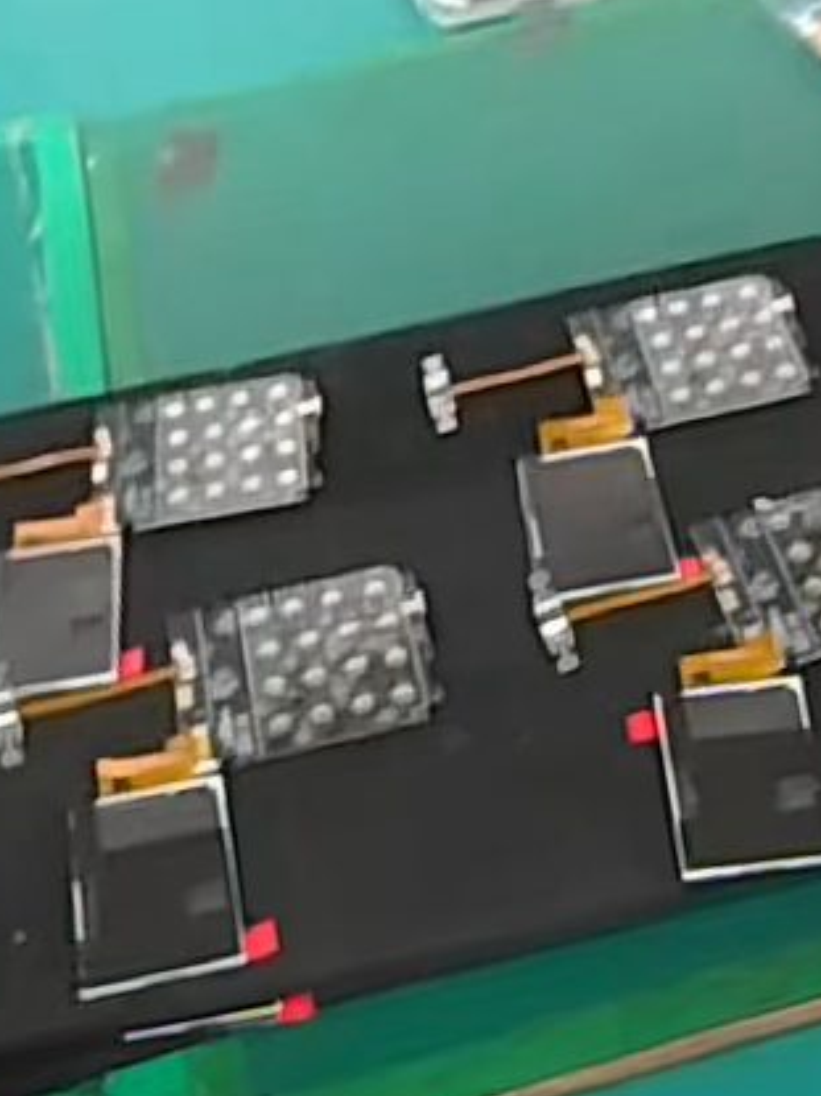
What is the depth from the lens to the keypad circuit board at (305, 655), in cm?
49.4
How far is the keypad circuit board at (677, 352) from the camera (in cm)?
57.1
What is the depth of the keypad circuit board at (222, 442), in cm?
55.8
